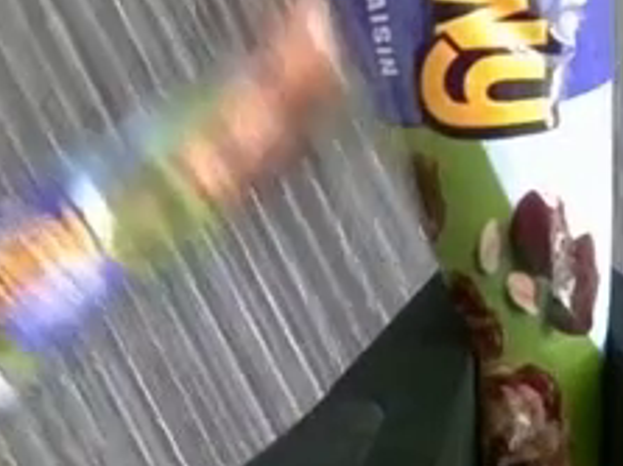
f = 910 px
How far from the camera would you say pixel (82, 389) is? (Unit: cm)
22.5 cm
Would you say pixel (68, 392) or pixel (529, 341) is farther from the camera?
Pixel (68, 392)
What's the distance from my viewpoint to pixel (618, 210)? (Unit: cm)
21.0 cm
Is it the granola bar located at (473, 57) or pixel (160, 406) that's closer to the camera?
The granola bar located at (473, 57)
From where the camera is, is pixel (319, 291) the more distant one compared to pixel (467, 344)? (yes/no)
Yes
